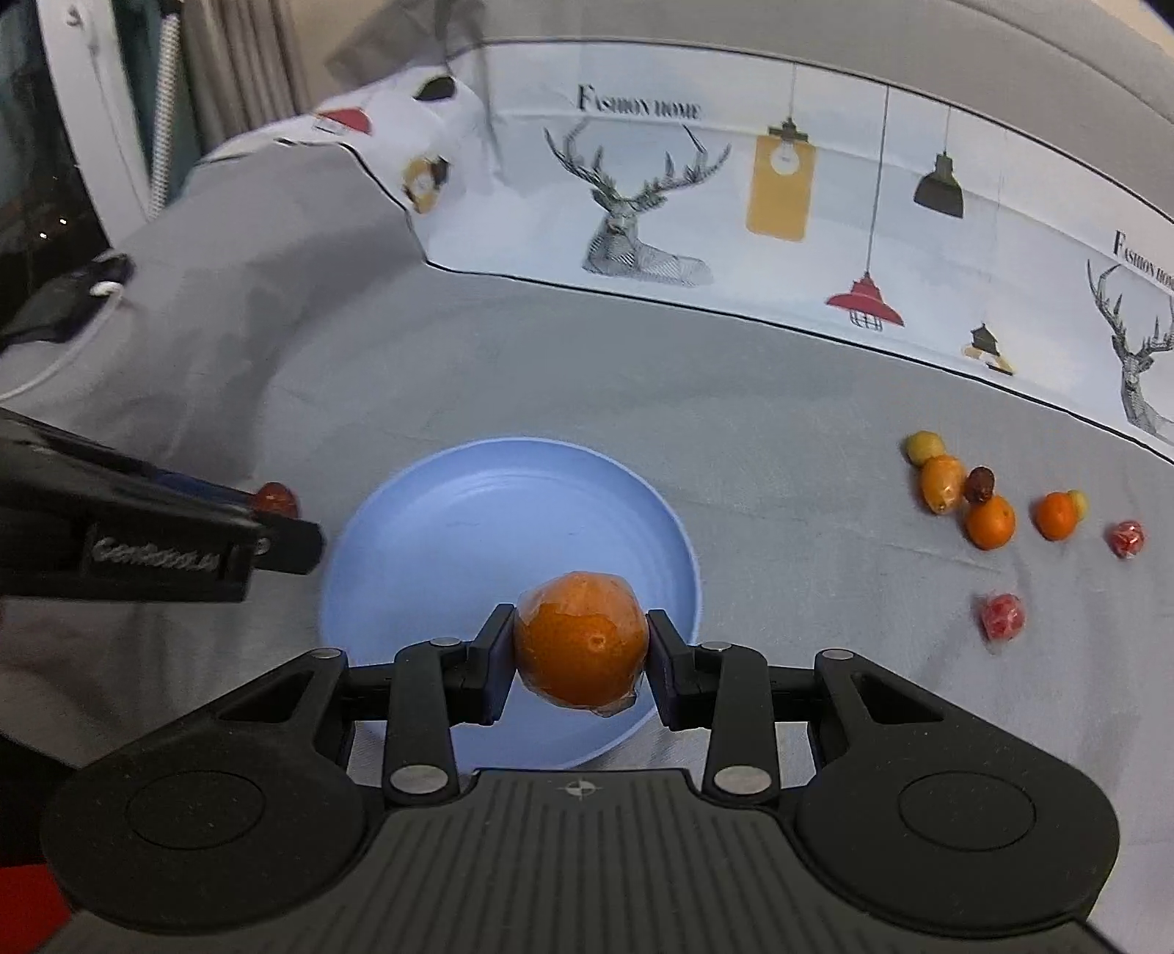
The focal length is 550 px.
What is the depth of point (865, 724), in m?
0.065
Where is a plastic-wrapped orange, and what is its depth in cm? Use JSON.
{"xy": [580, 637], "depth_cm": 11.8}
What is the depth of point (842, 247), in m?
0.463
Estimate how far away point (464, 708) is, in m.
0.093
